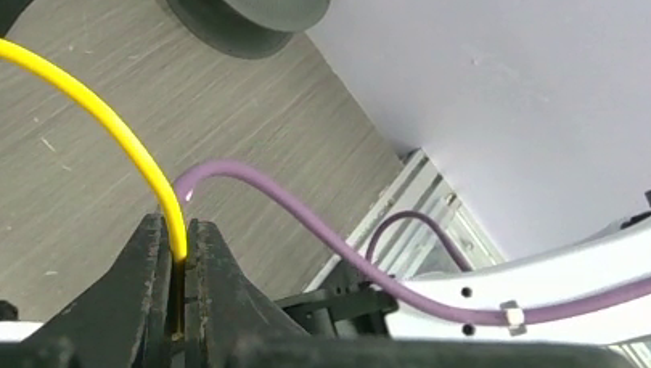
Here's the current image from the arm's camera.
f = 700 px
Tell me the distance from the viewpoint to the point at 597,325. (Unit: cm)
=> 36.5
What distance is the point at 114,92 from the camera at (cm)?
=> 64.6
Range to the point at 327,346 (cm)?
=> 3.5
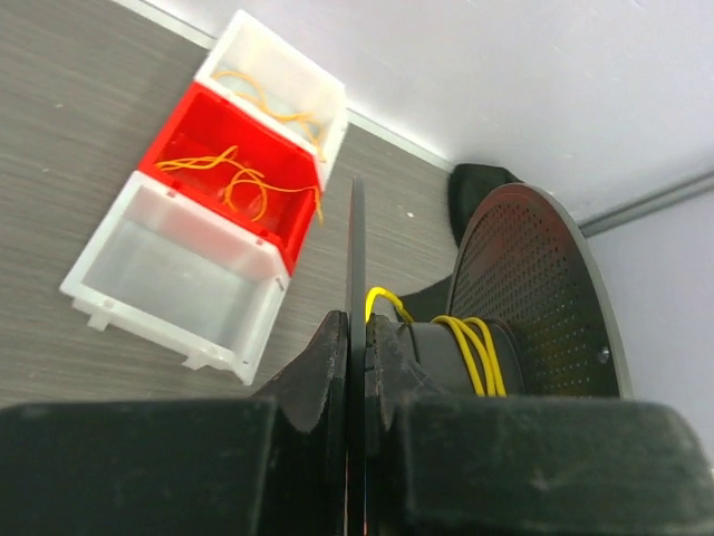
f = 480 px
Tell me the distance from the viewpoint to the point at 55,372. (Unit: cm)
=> 40.4
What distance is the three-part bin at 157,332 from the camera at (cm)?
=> 38.4
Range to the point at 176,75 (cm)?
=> 55.6
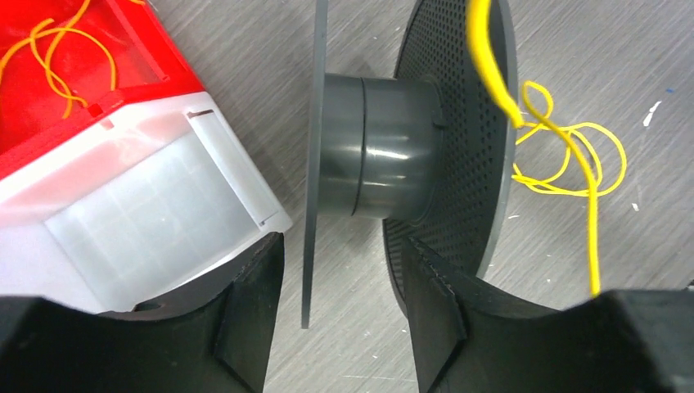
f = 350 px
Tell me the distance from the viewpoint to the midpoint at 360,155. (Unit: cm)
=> 16.5
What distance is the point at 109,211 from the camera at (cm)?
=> 28.6
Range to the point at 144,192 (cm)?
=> 28.8
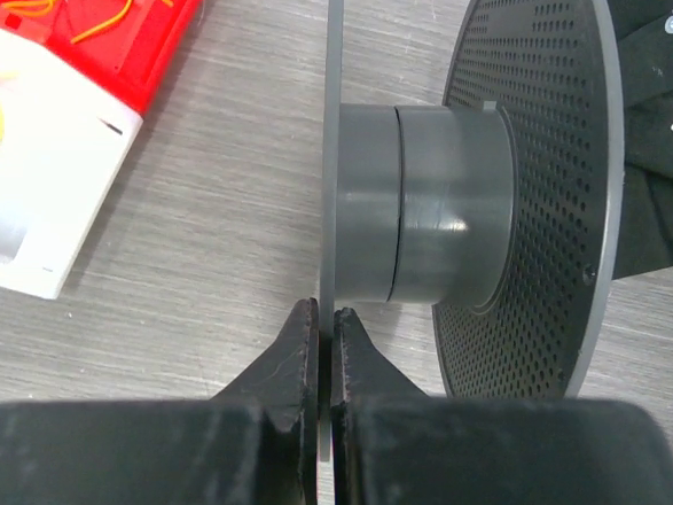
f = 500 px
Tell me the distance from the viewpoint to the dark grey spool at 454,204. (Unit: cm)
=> 16.2
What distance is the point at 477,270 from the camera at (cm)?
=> 16.7
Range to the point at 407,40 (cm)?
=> 35.9
